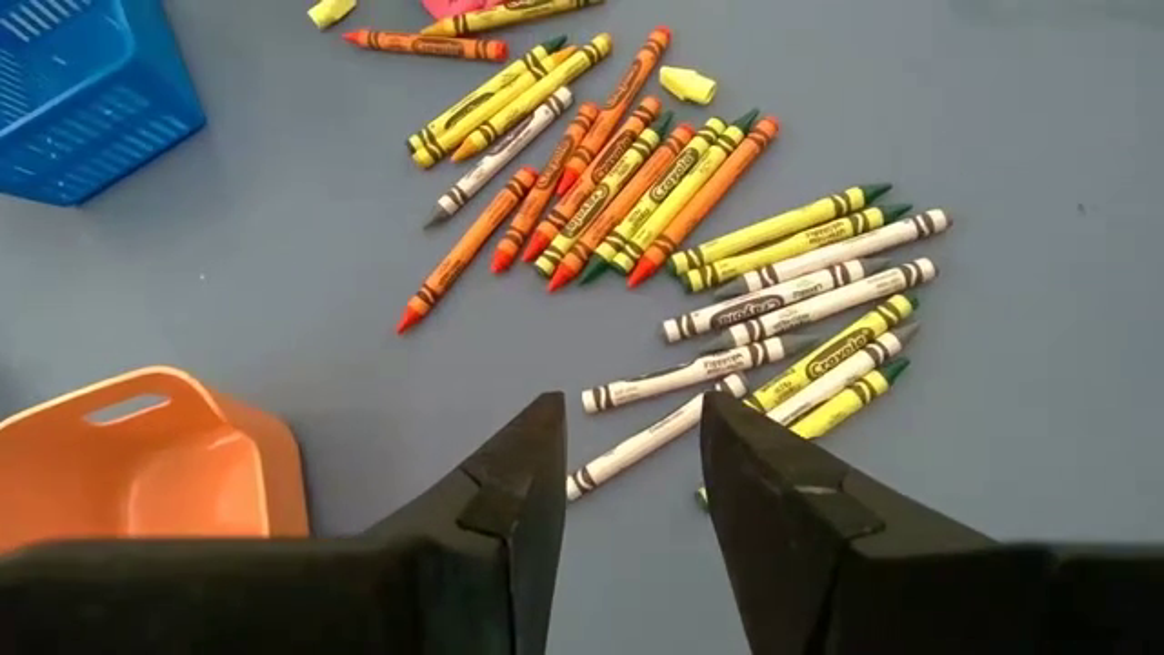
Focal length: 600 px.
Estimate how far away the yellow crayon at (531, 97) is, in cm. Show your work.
Actual span ≈ 8.9 cm
Endpoints: (454, 156), (610, 39)
Apparent span = sqrt((610 - 454)^2 + (156 - 39)^2) = 195 px
Distance = focal length * actual span / apparent span = 600 * 8.9 / 195 = 27.4 cm
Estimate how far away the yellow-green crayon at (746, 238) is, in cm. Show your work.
Actual span ≈ 9.2 cm
Endpoints: (669, 267), (889, 185)
Apparent span = sqrt((889 - 669)^2 + (267 - 185)^2) = 235 px
Distance = focal length * actual span / apparent span = 600 * 9.2 / 235 = 23.5 cm
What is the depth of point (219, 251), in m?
0.289
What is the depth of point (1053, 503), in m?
0.193
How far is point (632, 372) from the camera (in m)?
0.233
